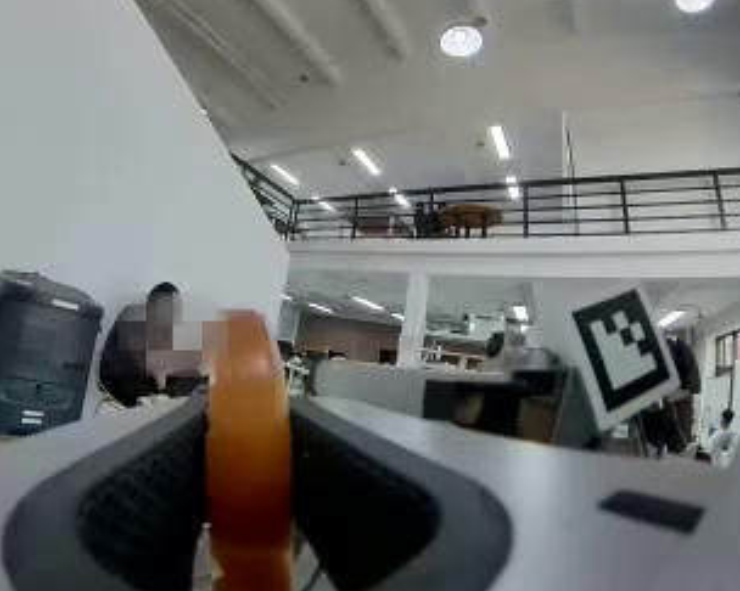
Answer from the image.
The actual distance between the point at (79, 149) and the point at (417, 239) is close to 15.8 ft.
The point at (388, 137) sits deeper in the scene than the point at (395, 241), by 4.0 ft.
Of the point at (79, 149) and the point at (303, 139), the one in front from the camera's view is the point at (79, 149).
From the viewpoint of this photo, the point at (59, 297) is 4.2 ft away.
